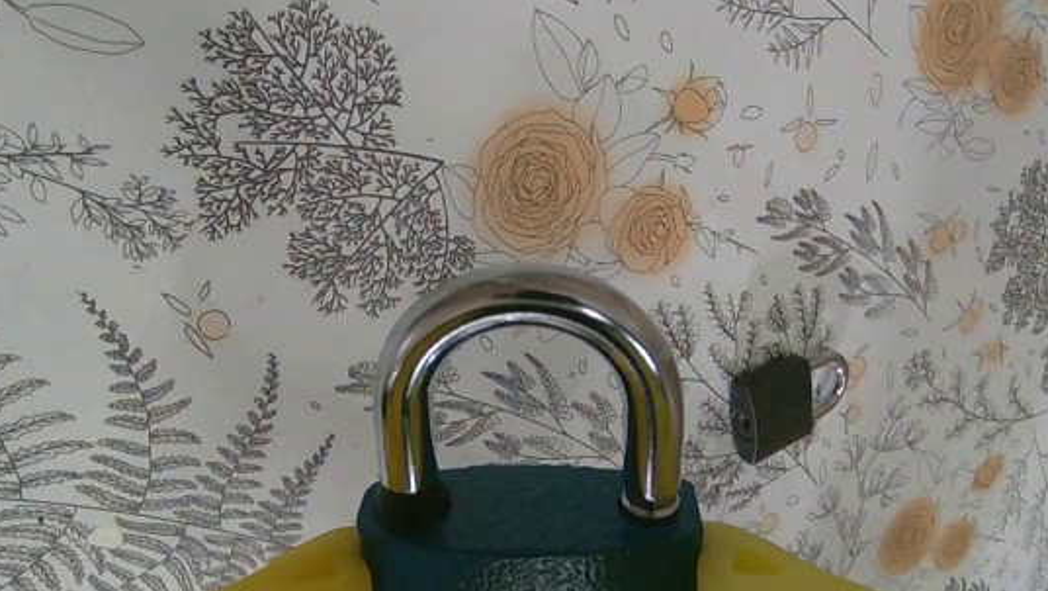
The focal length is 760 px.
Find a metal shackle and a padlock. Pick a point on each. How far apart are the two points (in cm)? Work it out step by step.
Metal shackle: pixel (491, 298), depth ≈ 7.6 cm
Padlock: pixel (534, 588), depth ≈ 7.9 cm
Offset in the image plane ≈ 3.0 cm
Depth offset = 7.9 - 7.6 = 0.3 cm
Total distance = √(offset in the image plane² + depth offset²) = √(3.0² + 0.3²) = 3.0 cm
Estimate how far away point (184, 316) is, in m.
0.176
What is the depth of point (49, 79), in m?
0.152
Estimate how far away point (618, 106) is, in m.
0.213
